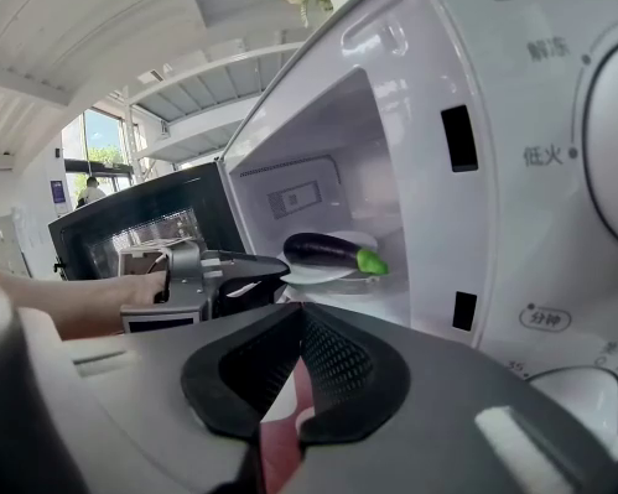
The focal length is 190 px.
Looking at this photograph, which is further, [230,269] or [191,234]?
[191,234]

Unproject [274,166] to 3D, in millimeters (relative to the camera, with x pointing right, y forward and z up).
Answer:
(-67, 330, 153)

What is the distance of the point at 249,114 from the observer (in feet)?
0.48

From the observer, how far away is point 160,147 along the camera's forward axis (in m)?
0.89

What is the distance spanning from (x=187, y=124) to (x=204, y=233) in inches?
71.17

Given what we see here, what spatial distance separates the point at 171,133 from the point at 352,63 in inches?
81.71

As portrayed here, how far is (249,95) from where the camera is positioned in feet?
4.36

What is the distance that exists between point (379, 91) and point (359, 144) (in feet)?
1.12

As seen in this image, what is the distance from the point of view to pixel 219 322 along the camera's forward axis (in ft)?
0.27

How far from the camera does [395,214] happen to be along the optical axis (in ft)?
1.20

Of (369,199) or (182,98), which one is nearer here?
(369,199)

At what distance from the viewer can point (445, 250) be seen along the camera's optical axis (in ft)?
0.23

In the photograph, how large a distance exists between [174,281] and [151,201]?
0.697 feet

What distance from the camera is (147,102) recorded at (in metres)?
0.83

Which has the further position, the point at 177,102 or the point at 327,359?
the point at 177,102

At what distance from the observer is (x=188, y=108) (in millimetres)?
1174

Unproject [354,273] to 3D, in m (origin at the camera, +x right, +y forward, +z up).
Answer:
(0.051, 0.206, -0.029)

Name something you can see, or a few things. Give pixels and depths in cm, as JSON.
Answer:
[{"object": "plate", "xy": [310, 273], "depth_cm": 22.8}, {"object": "eggplant", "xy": [325, 251], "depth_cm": 22.0}]
